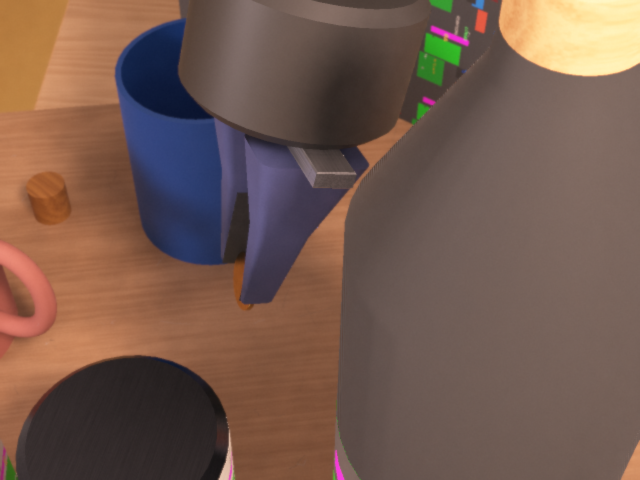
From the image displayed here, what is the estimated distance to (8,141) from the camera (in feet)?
1.99

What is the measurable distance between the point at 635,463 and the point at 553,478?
0.24 m

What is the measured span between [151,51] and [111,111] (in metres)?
0.12

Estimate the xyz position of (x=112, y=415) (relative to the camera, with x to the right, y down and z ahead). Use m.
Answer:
(-0.073, 0.062, 0.350)

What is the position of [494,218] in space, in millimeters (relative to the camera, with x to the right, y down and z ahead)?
(36, -4, 204)

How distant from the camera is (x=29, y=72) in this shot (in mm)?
1935

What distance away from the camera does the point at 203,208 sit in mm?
508

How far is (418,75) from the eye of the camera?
0.59 metres

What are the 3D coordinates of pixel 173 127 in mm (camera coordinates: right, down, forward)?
(-69, -53, 469)

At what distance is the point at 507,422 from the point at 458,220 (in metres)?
0.05

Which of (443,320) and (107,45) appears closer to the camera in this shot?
(443,320)

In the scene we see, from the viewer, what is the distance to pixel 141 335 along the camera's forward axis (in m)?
0.51

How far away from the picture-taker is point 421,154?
0.22 m

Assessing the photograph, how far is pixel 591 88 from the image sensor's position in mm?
188

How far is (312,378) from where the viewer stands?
49.3 centimetres

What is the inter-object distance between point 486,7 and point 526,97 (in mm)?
353

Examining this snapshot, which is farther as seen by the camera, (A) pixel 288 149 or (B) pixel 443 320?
(A) pixel 288 149

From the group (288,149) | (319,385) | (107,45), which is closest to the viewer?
(288,149)

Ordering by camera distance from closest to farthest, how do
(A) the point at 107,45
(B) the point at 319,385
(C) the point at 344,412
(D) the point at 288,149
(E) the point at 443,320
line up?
(E) the point at 443,320
(C) the point at 344,412
(D) the point at 288,149
(B) the point at 319,385
(A) the point at 107,45

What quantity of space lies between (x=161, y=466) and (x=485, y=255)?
0.17 metres

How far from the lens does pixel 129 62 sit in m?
0.51

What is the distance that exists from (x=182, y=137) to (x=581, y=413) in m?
0.29

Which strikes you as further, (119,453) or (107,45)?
(107,45)
